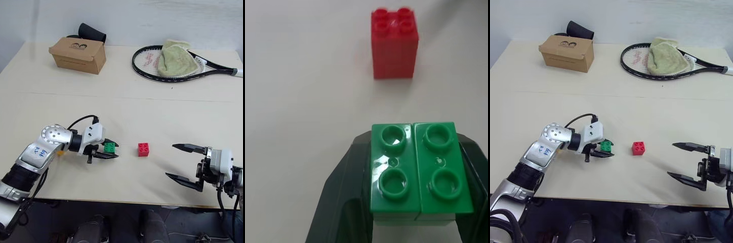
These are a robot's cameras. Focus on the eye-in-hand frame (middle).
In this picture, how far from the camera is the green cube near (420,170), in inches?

I'd estimate 2.7 in.

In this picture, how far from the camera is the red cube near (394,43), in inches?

I'd estimate 5.2 in.

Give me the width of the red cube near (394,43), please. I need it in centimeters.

Best guess: 3.1 cm.

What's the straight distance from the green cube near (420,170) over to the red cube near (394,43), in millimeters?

Looks like 95 mm.

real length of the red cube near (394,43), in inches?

1.9 in.

